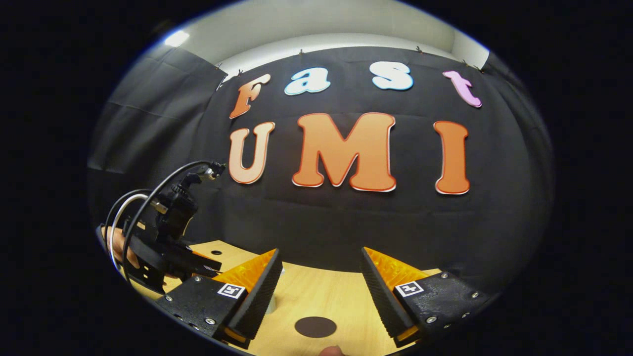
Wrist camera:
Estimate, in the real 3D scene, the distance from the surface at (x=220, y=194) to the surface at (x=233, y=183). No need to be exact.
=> 13 cm or so.
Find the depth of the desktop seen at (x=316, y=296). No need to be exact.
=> The desktop seen at (x=316, y=296) sits about 34 cm away.
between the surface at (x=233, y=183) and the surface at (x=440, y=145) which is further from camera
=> The surface at (x=233, y=183) is the more distant one.
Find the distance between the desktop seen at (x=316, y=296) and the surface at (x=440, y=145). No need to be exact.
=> 65 cm or so.
